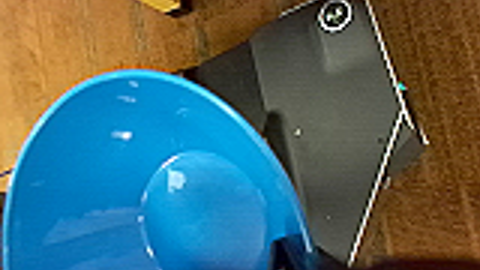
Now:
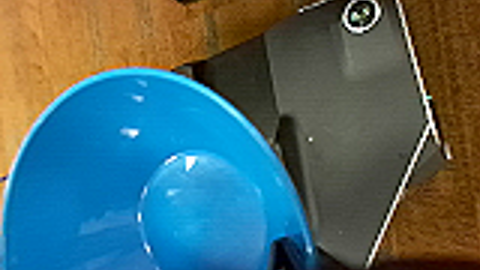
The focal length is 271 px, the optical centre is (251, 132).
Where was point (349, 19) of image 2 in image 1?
[325, 20]
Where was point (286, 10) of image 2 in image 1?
[271, 18]
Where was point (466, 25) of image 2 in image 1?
[437, 24]
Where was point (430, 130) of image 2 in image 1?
[403, 115]
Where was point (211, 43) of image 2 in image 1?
[202, 52]
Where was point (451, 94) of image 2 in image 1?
[429, 87]
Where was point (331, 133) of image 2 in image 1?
[314, 126]
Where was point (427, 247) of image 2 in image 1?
[418, 236]
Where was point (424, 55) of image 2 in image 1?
[401, 52]
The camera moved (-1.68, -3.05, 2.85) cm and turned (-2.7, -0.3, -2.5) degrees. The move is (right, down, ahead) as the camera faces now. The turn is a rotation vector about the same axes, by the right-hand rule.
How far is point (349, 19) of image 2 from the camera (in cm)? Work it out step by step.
In image 1: (325, 20)
Lens distortion: small
Without the rotation = (325, 20) rotated by (2.7, 0.3, 2.5) degrees = (333, 8)
Shift in x = 333 - 349 = -16 px
Pixels from centre = 333 - 251 = 82 px
Depth = (focal length * move right - pixels from centre * move ahead) / shift = (271 * (-1.68) - 82 * 2.85) / (-16) = (-455.28 - 233.7) / (-16) = -688.98 / (-16) = 43.1 cm
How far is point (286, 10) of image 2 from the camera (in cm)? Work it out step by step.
In image 1: (271, 18)
Lens distortion: small
Without the rotation = (271, 18) rotated by (2.7, 0.3, 2.5) degrees = (278, 4)
Shift in x = 278 - 286 = -8 px, too small to triangulate
Depth by eye: about 78.0 cm
